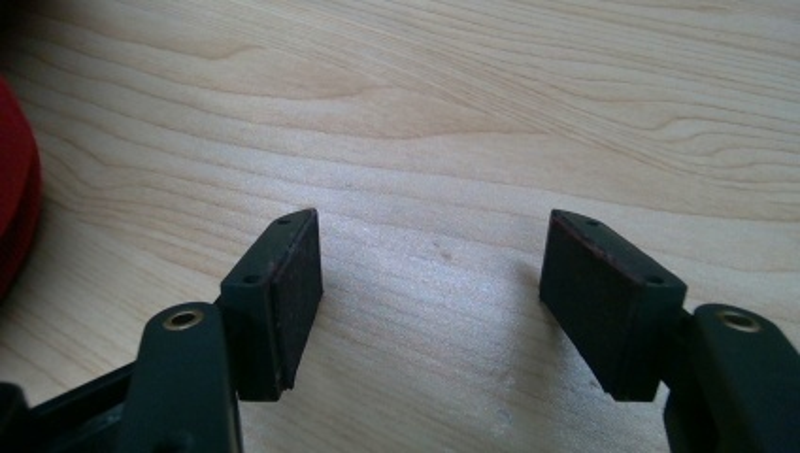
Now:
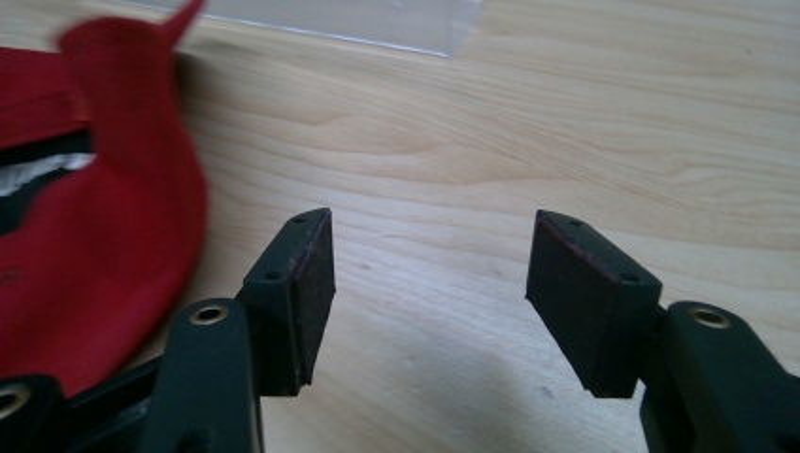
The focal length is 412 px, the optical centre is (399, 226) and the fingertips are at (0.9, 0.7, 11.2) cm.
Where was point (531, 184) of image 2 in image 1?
[489, 139]
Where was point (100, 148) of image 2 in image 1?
out of view
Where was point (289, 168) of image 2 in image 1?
[175, 117]
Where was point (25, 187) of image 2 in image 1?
out of view
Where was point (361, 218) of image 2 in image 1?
[269, 184]
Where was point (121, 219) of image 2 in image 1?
out of view
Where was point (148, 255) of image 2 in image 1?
out of view
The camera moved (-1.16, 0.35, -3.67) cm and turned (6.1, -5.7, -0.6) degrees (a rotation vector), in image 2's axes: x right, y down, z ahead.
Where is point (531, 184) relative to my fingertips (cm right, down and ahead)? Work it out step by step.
Match in image 1: (489, 139)
Lens distortion: small
Corrected for the turn = (489, 139) rotated by (-6.1, 5.7, 0.6) degrees = (532, 183)
Parallax in x = 532 - 531 = 1 px, too small to triangulate
Depth by eye: about 16.9 cm
Right of the camera = (x - centre x) * depth / focal length = (531 - 399) * 16.9 / 412 = 5.4 cm
Down from the camera = (y - centre y) * depth / focal length = (184 - 226) * 16.9 / 412 = -1.7 cm
From the fingertips = (right, down, depth) - fingertips = (5.4, -1.7, 16.9) - (0.9, 0.7, 11.2) = (4.5, -2.4, 5.7) cm
If I closed now, would that point be between the fingertips? no
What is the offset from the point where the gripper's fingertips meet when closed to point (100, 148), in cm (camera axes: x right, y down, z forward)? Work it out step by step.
Match in image 1: out of view, so can't triangulate
Depth by eye: about 17.3 cm
Right of the camera = (x - centre x) * depth / focal length = (100 - 399) * 17.3 / 412 = -12.6 cm
Down from the camera = (y - centre y) * depth / focal length = (148 - 226) * 17.3 / 412 = -3.3 cm
From the fingertips = (right, down, depth) - fingertips = (-12.6, -3.3, 17.3) - (0.9, 0.7, 11.2) = (-13.5, -4.0, 6.1) cm
If I closed now, would that point be between the fingertips? no
